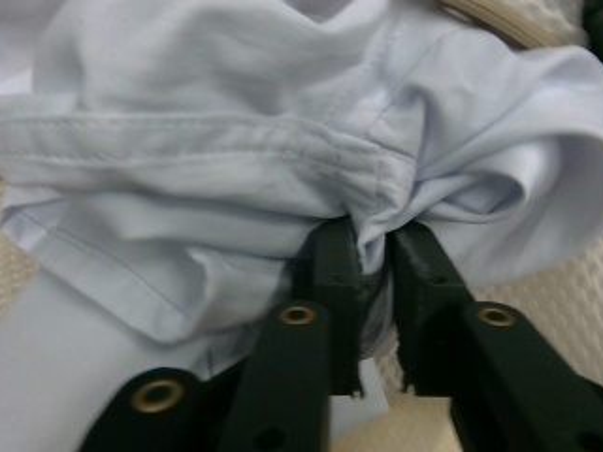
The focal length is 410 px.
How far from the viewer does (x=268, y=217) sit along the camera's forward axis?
93 millimetres

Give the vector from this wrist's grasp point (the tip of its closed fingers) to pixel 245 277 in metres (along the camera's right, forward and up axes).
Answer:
(-0.032, -0.018, -0.005)

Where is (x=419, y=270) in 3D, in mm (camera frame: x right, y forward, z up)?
(22, 74, -8)

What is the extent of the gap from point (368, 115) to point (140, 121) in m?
0.047

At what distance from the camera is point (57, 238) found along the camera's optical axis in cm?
10.1

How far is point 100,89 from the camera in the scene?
86 mm

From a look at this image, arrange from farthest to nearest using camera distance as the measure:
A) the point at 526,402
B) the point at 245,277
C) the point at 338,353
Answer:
the point at 245,277
the point at 338,353
the point at 526,402

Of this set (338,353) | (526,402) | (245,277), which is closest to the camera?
(526,402)

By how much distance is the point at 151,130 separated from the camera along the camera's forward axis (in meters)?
0.086

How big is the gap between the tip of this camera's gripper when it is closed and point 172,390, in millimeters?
67

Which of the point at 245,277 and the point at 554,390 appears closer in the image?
the point at 554,390

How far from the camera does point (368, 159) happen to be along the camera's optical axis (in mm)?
84

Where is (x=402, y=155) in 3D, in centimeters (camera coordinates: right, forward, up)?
(2.1, 8.5, 1.5)

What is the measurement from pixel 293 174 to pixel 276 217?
0.45 inches

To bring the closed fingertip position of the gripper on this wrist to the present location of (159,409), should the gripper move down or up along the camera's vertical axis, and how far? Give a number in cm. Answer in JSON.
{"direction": "down", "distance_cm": 1.8}

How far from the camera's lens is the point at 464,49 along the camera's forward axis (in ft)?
0.261

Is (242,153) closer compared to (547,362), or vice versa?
(547,362)

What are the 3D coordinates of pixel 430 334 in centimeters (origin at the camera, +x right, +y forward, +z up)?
(2.3, 7.0, -1.9)

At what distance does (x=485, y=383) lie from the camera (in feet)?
0.179

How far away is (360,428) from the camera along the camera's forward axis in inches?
4.45

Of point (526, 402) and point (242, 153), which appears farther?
point (242, 153)

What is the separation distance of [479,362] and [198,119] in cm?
6.9

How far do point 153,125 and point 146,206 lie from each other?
18 millimetres

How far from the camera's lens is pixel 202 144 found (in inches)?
3.40
